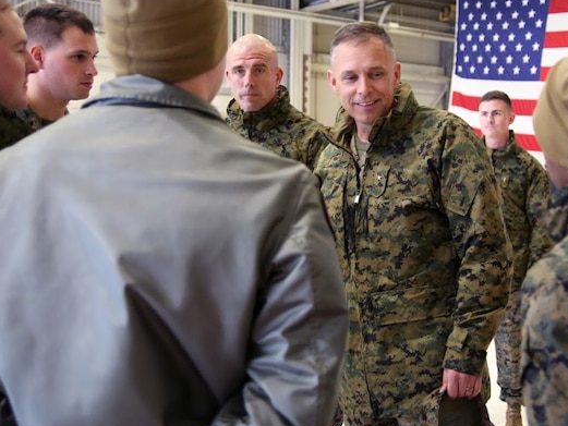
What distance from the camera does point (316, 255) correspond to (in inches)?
39.5

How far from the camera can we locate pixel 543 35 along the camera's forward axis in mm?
7554

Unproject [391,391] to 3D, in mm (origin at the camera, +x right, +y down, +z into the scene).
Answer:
(336, 556, 2192)

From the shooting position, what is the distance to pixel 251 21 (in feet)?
31.5

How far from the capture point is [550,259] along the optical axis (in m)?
1.14

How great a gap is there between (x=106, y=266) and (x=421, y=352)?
56.2 inches

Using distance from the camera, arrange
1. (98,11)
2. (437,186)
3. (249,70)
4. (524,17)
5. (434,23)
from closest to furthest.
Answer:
1. (437,186)
2. (249,70)
3. (524,17)
4. (98,11)
5. (434,23)

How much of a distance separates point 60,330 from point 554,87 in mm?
900

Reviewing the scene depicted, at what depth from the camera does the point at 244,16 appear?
966 cm

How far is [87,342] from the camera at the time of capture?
97 cm

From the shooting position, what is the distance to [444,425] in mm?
2093

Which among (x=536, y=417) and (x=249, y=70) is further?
(x=249, y=70)

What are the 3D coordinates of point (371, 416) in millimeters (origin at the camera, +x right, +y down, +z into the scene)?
(277, 648, 2244)

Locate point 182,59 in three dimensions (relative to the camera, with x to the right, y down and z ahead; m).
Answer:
(-0.15, -0.23, 1.07)

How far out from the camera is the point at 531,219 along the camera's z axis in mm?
3997

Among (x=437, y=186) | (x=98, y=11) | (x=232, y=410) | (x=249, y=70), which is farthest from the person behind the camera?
(x=98, y=11)

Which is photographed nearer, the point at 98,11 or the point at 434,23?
the point at 98,11

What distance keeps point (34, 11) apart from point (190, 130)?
187 cm

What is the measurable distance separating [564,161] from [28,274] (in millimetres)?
889

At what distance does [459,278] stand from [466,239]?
0.12 m

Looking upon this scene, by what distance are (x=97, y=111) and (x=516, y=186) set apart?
10.9ft

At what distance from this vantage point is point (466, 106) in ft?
27.2

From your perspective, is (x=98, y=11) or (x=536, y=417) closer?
(x=536, y=417)
